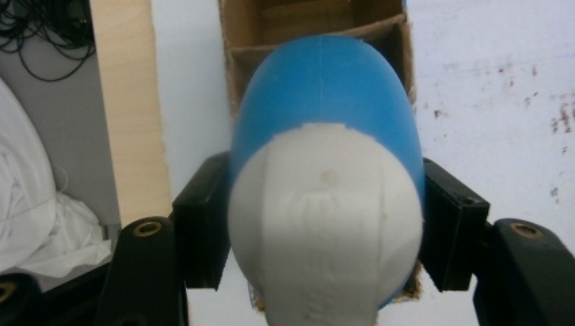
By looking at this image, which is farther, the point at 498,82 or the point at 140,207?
the point at 140,207

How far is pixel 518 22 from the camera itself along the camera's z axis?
292 mm

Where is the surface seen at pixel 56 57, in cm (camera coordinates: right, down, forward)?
(-80.4, -36.6, 101.7)

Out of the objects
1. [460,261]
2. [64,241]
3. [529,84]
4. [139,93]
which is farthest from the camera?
[64,241]

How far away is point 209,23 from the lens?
323 millimetres

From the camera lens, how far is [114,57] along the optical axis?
13.64 inches

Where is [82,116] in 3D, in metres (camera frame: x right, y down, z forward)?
(-0.709, -0.161, 1.011)

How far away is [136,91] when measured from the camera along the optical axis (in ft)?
1.128

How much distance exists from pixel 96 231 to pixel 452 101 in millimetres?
1129

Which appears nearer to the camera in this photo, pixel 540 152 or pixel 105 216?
pixel 540 152

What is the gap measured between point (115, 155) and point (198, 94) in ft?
0.428

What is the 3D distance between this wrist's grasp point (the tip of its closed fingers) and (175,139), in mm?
265

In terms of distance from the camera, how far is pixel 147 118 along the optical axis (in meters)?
0.344

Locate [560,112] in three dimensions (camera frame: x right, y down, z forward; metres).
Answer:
(0.276, -0.051, 0.294)

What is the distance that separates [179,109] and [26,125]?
1042 mm

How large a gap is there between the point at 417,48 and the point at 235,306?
34.7cm

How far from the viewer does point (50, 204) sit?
983 mm

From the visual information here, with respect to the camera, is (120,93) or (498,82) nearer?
(498,82)

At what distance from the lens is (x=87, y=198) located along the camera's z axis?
40.33 inches

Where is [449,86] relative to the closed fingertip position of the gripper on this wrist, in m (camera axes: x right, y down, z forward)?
(0.158, -0.086, 0.190)

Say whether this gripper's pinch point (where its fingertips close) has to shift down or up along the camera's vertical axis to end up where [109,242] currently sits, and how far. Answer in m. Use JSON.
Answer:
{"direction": "down", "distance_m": 0.269}

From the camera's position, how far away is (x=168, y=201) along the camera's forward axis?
347 mm

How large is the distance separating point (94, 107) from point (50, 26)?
1.051 ft

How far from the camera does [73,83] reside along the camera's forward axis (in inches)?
39.79

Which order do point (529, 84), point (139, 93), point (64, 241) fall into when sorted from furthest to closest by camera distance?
1. point (64, 241)
2. point (139, 93)
3. point (529, 84)

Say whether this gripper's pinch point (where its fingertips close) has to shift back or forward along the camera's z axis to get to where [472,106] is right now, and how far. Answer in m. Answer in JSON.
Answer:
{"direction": "forward", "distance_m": 0.189}

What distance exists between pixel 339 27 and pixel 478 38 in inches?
5.54
